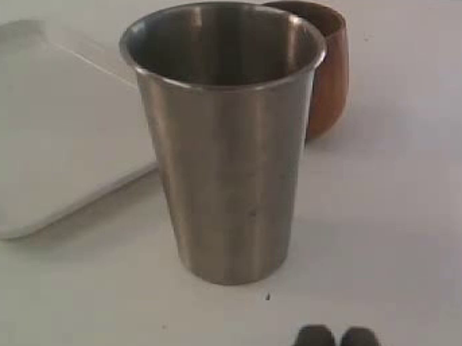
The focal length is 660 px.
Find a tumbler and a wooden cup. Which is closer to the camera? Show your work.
Tumbler: at (229, 140), depth ≈ 27.6 cm
Wooden cup: at (330, 85), depth ≈ 44.0 cm
Comparison: 27.6 < 44.0
Closer: tumbler
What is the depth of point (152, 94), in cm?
27.1
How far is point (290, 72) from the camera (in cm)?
32.4
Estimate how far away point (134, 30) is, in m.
0.298
